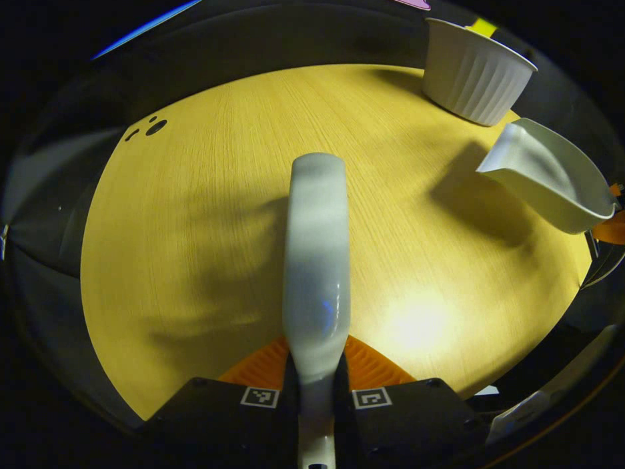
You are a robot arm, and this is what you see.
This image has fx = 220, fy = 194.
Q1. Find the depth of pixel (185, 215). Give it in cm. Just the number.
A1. 20.1

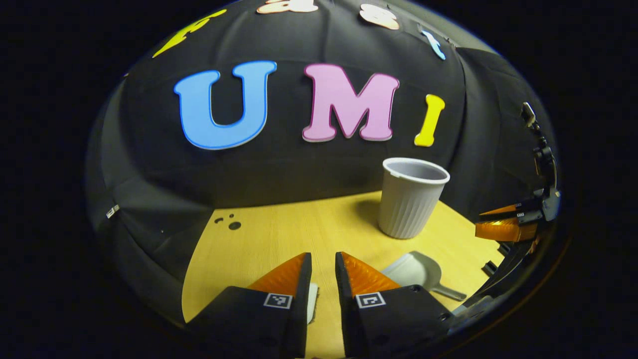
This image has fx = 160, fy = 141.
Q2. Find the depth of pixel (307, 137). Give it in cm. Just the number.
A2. 46.4

